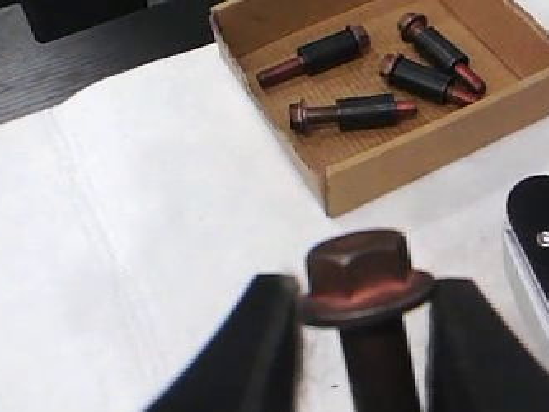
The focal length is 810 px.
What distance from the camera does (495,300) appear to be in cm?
39.2

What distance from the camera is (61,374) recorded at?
15.67 inches

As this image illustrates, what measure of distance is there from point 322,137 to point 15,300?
0.590 ft

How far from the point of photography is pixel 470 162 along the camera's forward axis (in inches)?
17.45

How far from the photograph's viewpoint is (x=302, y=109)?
1.511ft

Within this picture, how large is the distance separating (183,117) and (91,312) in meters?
0.13

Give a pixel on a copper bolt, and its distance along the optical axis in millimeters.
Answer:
[356,280], 119 millimeters

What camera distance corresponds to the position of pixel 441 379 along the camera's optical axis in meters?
0.11

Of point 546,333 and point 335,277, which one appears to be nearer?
point 335,277

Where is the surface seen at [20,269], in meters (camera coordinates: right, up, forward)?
(-0.128, -0.031, 0.436)

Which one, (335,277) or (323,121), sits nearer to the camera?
(335,277)

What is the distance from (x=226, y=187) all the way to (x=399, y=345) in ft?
1.10

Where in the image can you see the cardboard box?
(436, 154)

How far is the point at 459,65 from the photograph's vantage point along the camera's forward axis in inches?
18.59

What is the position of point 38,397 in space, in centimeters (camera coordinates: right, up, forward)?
(-10.5, -8.5, 39.3)

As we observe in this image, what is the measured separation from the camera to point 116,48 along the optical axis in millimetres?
535

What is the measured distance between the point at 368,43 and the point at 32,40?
1.26m

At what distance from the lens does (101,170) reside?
471 millimetres

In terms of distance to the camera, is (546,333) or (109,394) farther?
(109,394)
